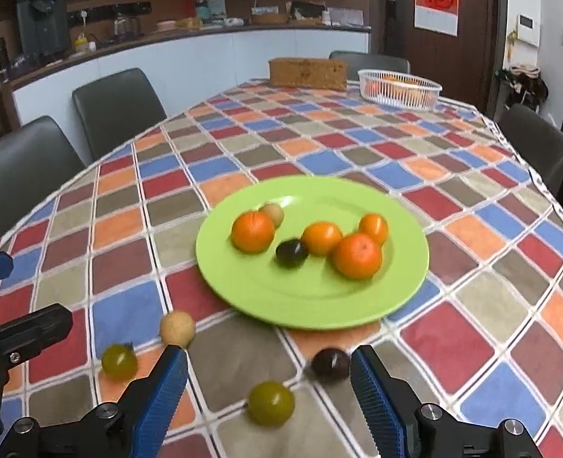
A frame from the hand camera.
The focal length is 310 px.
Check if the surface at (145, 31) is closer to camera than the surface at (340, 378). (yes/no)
no
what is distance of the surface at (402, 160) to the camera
18.8 inches
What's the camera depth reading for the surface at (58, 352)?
7.9 inches
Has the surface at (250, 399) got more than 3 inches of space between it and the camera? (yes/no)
yes
